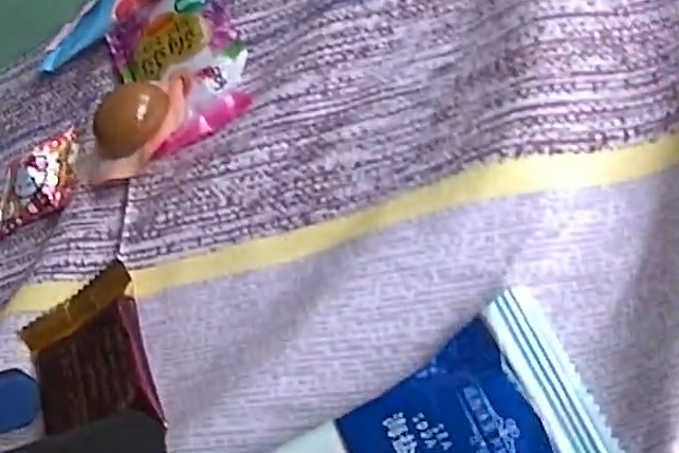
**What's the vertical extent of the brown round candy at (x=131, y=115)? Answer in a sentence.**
In this pose, the height of the brown round candy at (x=131, y=115) is 19 mm.

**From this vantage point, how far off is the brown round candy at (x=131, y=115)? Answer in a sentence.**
The distance from the camera to the brown round candy at (x=131, y=115) comes out to 256 mm.

